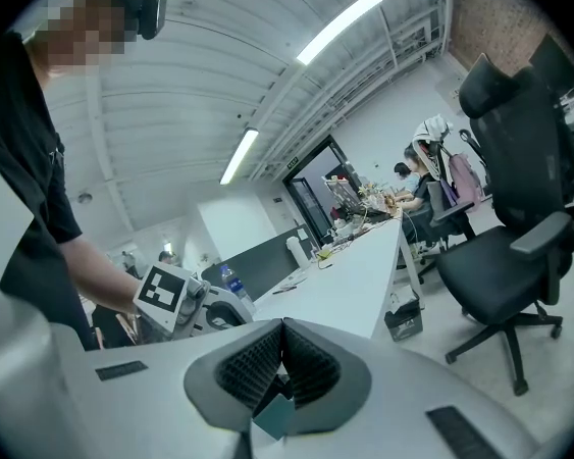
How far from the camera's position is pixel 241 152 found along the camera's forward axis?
6.780ft

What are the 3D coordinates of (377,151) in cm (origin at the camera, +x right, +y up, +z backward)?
(178.4, 155.5, -264.3)

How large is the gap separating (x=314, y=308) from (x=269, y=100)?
241.4 cm

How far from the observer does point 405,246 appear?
0.907m

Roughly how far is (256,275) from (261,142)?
8.855ft

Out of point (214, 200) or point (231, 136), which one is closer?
point (231, 136)

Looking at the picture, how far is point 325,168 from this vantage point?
352.7cm

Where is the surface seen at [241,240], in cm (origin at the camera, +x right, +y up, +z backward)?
(-86.4, -19.8, -282.8)

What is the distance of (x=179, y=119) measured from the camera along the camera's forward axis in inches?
57.98

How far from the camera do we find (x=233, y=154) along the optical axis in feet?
6.742

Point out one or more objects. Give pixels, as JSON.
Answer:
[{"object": "small teal scrap", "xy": [276, 415]}]

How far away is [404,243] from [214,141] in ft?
8.920

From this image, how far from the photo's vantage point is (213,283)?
1.940ft

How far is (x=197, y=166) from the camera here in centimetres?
231.9

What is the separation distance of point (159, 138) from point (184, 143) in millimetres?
366

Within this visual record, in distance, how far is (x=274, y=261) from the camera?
845 millimetres

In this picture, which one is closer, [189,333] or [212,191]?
[189,333]

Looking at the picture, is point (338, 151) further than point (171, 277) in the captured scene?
Yes
